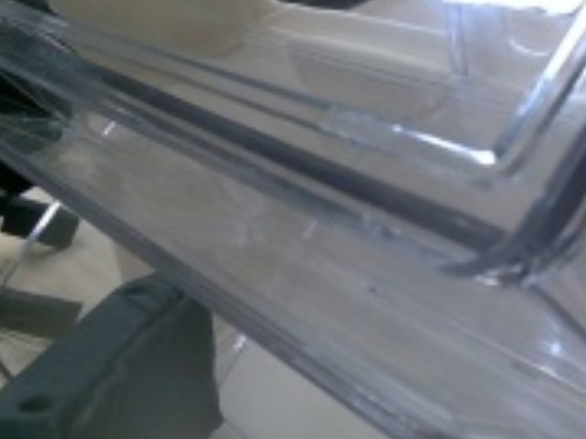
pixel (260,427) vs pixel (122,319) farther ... pixel (260,427)
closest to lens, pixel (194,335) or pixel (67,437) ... pixel (67,437)
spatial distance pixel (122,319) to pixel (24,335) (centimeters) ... 32.2
